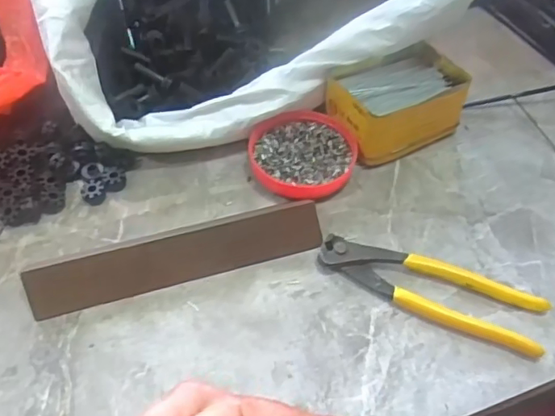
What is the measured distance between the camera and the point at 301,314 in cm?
40.0

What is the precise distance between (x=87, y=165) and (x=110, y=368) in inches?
7.34

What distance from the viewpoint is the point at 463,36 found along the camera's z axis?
0.634m

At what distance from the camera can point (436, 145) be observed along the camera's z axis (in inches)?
20.42

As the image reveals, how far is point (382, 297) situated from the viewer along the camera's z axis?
409 mm

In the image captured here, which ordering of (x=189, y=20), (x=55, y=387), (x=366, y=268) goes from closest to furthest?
(x=55, y=387), (x=366, y=268), (x=189, y=20)

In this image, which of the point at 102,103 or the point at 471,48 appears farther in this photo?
the point at 471,48

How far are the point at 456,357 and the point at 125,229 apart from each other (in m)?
0.267

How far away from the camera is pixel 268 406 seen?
195 mm

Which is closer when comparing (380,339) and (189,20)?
(380,339)

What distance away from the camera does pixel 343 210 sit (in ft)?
1.526

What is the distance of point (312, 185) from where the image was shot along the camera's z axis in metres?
0.471

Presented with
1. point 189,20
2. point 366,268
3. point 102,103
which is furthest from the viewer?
point 189,20

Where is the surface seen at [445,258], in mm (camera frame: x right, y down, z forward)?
(131, 39, 436)

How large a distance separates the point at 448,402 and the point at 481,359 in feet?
0.142

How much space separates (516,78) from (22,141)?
1.609ft

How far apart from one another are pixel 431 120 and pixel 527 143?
10.5 cm

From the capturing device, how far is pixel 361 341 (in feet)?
1.279

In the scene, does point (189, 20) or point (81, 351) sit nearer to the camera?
point (81, 351)

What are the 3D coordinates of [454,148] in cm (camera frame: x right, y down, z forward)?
(16.3, -5.5, 51.7)

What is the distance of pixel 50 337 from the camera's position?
387mm

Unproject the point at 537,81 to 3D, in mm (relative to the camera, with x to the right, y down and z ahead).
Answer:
(272, -133, 586)

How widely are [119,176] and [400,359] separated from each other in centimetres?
27.0
